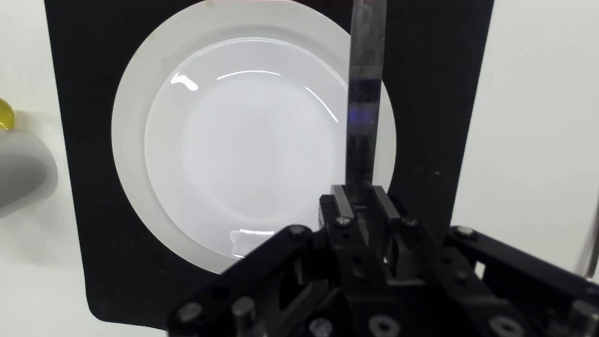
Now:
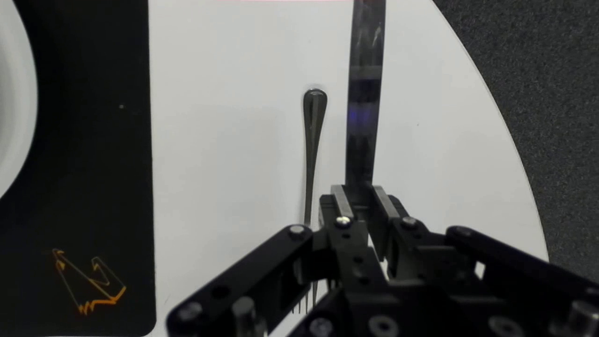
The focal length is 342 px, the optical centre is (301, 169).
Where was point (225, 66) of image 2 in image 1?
[533, 141]
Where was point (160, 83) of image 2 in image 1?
[474, 156]
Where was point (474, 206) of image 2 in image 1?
out of view
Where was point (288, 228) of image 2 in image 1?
on the gripper
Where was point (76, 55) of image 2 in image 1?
[409, 135]
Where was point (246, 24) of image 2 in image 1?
[561, 105]
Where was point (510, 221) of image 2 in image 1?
out of view
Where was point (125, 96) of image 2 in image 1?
[442, 166]
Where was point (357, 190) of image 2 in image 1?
on the gripper
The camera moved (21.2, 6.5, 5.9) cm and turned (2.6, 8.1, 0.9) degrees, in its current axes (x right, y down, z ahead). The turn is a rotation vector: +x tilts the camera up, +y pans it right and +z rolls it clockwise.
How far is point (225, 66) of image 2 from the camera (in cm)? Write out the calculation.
Same point in image 1: (533, 141)
Lens distortion: small
With the camera's turn undone = (533, 141) rotated by (-2.6, -8.1, -0.9) degrees = (467, 155)
Disparity in x = 467 - 225 = 242 px
Pixels from centre = 467 - 301 = 166 px
Depth = (focal length × move right - pixels from centre × move ahead) / disparity = (342 × 21.2 - 166 × 5.9) / 242 = (7250.4 - 979.4) / 242 = 6271 / 242 = 25.9 cm
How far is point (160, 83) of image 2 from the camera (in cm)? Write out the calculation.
Same point in image 1: (474, 156)
Lens distortion: small
With the camera's turn undone = (474, 156) rotated by (-2.6, -8.1, -0.9) degrees = (417, 170)
Disparity in x = 417 - 160 = 257 px
Pixels from centre = 417 - 301 = 116 px
Depth = (focal length × move right - pixels from centre × move ahead) / disparity = (342 × 21.2 - 116 × 5.9) / 257 = (7250.4 - 684.4) / 257 = 6566 / 257 = 25.5 cm
